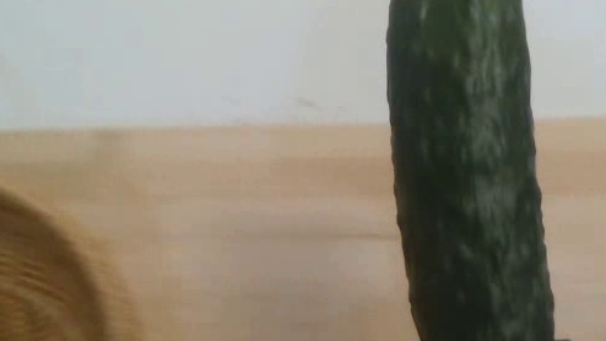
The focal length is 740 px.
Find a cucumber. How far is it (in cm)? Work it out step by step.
Position in the image: (465, 184)
Opposite edges: (403, 242), (542, 228)
Apparent span = √((542 - 403)² + (242 - 228)²) = 140 px
Real span ≈ 3.1 cm
Depth = focal length × real span / apparent span = 740 × 3.1 / 140 = 16.4 cm
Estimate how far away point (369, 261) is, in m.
0.40
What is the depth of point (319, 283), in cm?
39.5
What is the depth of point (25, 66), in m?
0.46
